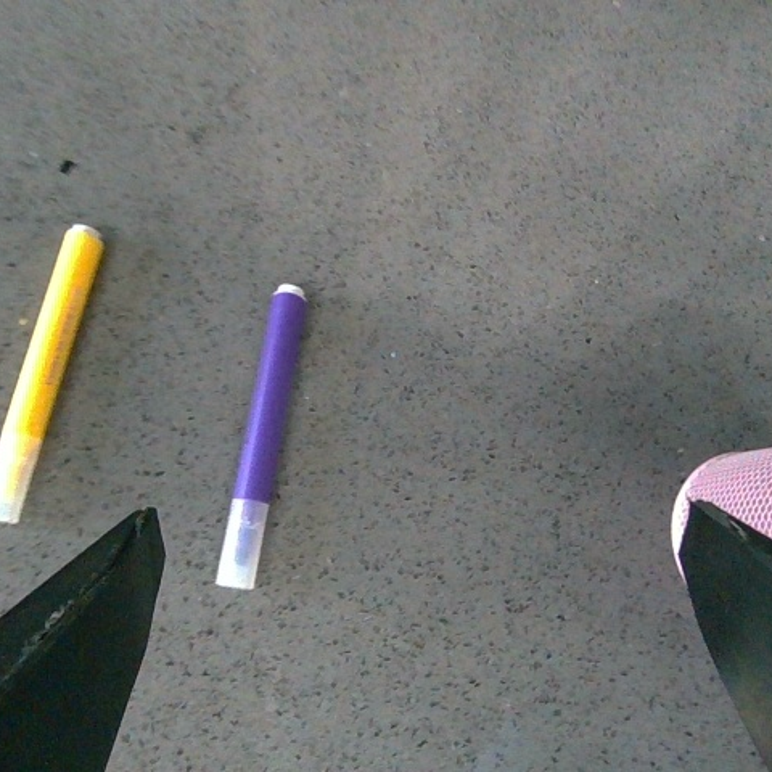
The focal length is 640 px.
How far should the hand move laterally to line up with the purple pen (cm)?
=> left: 4.6
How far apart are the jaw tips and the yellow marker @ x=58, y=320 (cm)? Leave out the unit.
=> 22.5
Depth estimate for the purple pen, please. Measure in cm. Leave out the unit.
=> 27.4
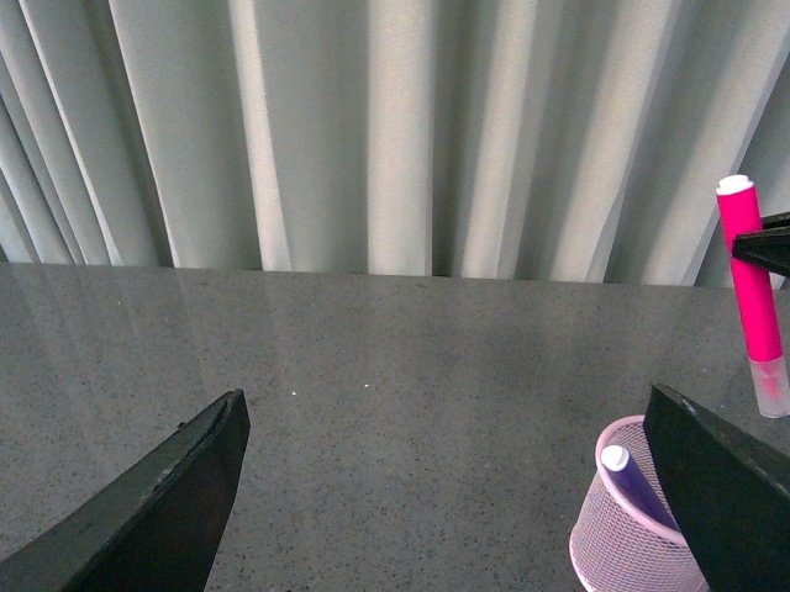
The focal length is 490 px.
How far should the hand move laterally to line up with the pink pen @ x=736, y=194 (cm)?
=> right: 17.6
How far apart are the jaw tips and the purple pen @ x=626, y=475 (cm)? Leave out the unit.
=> 21.5
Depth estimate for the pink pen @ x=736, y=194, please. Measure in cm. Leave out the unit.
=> 26.4
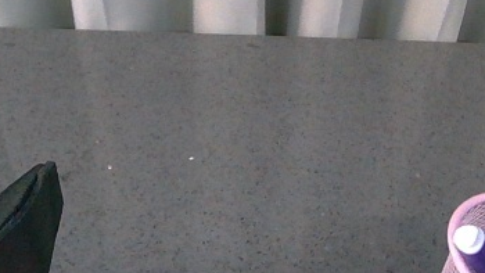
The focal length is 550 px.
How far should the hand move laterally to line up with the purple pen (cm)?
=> right: 11.4
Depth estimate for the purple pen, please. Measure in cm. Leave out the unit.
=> 26.4
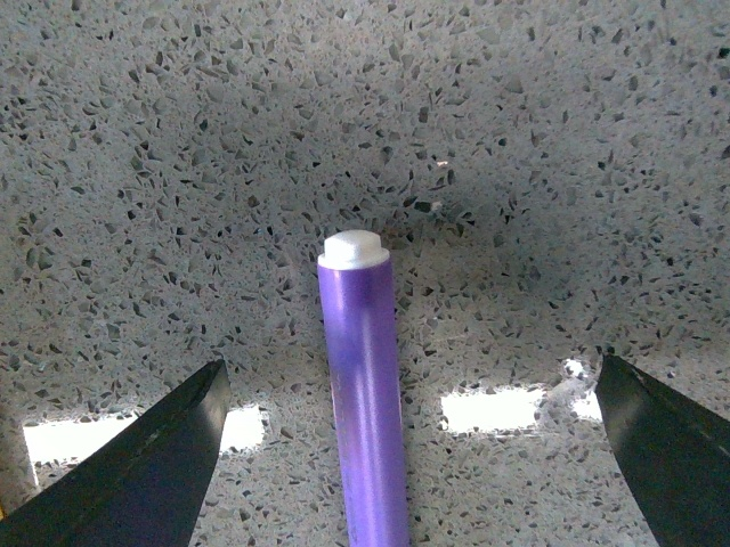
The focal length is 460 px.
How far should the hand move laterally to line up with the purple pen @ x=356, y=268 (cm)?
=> left: 1.1
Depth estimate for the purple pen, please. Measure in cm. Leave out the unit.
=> 9.2
